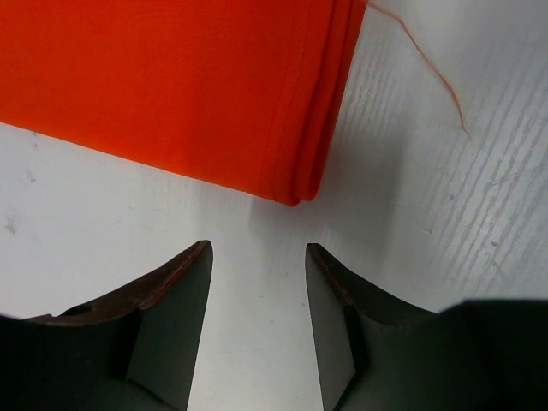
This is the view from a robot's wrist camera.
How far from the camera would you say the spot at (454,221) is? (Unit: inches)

5.6

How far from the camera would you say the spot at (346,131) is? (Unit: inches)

5.9

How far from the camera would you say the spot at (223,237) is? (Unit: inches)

7.5

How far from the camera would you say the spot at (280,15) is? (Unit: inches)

5.3

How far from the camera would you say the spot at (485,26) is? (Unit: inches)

4.7

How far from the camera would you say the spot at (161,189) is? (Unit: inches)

7.8

